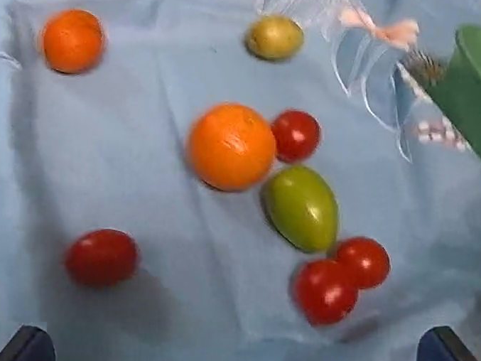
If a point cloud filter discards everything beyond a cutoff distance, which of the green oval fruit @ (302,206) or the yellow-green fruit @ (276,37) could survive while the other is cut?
The green oval fruit.

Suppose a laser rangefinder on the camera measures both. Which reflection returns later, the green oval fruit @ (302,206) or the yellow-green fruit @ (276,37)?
The yellow-green fruit.

